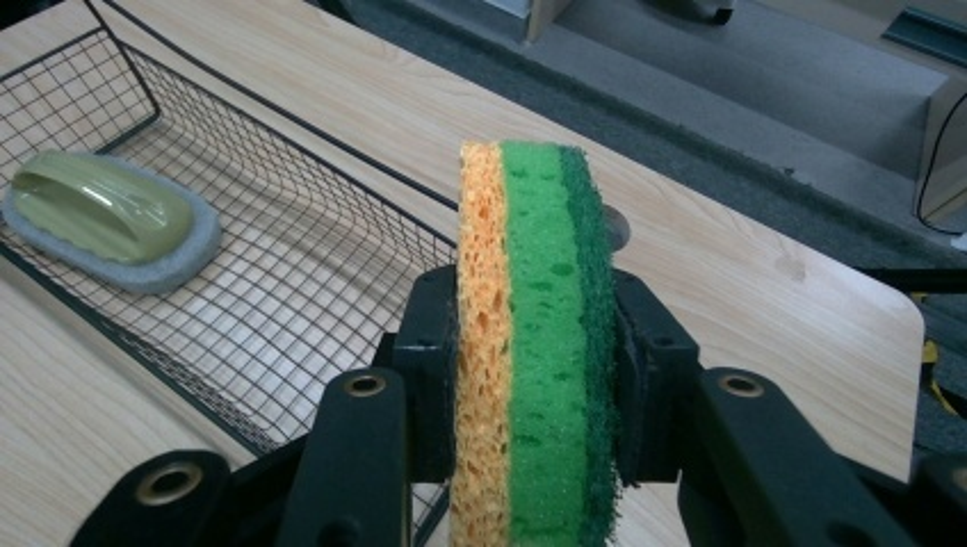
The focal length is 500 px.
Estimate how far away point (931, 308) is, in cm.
115.1
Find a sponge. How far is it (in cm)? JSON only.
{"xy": [532, 486], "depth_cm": 7.2}
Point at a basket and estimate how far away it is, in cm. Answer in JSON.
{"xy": [277, 322], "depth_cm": 32.7}
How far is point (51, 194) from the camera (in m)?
0.322
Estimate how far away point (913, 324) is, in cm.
37.7
